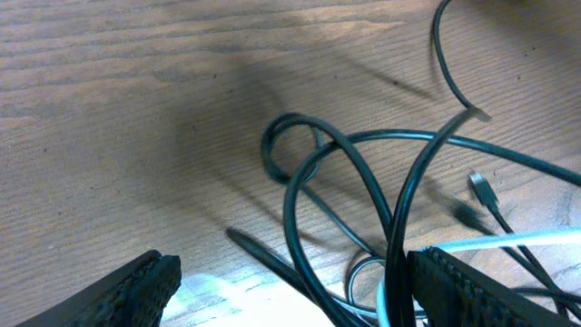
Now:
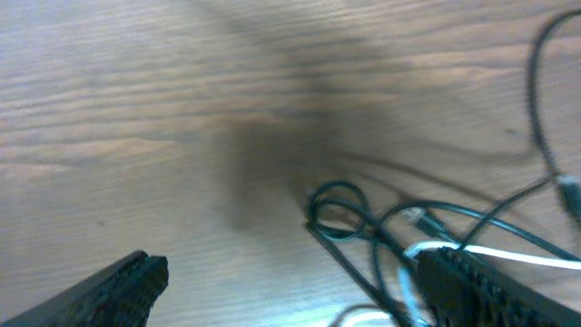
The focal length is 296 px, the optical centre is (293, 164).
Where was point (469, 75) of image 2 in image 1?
[357, 29]
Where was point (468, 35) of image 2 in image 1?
out of view
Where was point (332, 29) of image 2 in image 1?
out of view
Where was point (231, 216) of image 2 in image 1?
[123, 193]
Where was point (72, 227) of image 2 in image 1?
out of view
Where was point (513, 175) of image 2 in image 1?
[399, 122]
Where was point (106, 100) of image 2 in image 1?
out of view
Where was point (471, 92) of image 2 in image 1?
[360, 45]
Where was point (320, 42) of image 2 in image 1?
out of view
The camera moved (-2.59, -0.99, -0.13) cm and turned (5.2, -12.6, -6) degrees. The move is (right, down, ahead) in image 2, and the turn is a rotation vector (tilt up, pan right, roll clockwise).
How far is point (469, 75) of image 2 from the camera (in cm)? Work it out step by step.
Match in image 1: (357, 29)
Lens distortion: small
With the camera's turn undone = (357, 29) rotated by (-5.2, 12.6, 6) degrees = (439, 62)
Parallax in x = 439 - 469 = -30 px
Pixels from centre = 439 - 293 = 146 px
Depth = (focal length * move right - pixels from centre * move ahead) / parallax = (296 * (-2.59) - 146 * (-0.13)) / (-30) = (-766.64 - (-18.98)) / (-30) = -747.66 / (-30) = 24.9 cm
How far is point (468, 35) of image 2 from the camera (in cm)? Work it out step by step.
Match in image 1: out of view, so can't triangulate
Depth: about 24.8 cm
